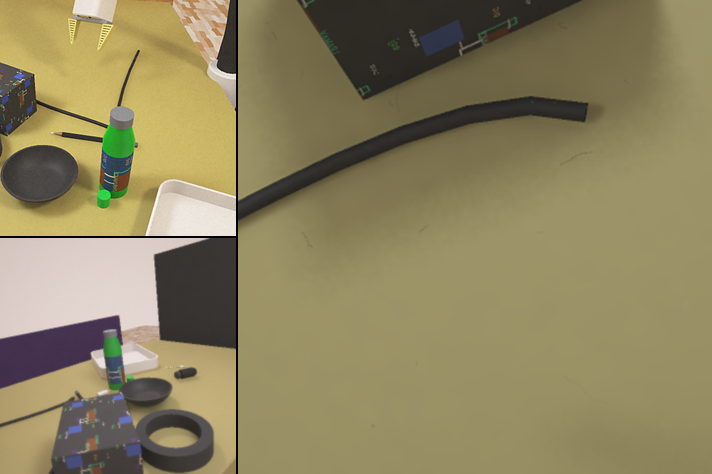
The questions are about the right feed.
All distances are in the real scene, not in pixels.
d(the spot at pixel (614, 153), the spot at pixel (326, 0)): 10.3 centimeters
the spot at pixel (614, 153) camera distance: 23.9 centimeters
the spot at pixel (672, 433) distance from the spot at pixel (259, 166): 16.5 centimeters
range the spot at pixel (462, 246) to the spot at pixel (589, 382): 5.8 centimeters
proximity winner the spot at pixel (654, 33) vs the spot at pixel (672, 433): the spot at pixel (672, 433)
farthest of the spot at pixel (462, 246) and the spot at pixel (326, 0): the spot at pixel (462, 246)
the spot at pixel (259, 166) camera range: 25.7 centimeters
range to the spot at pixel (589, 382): 22.1 centimeters
